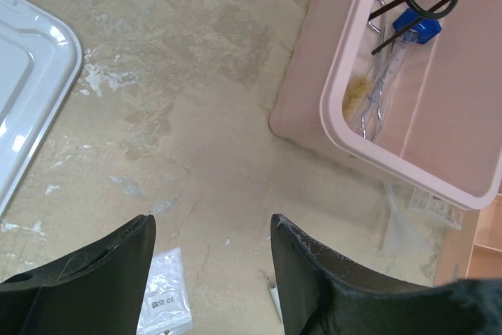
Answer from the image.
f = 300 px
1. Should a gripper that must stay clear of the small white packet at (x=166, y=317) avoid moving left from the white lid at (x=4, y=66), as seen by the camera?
No.
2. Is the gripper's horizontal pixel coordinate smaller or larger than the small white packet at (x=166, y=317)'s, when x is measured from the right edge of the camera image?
Smaller.
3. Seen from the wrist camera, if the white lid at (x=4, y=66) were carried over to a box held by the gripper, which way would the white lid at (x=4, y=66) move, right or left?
Right.
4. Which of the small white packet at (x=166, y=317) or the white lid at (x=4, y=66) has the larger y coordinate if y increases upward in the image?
The white lid.
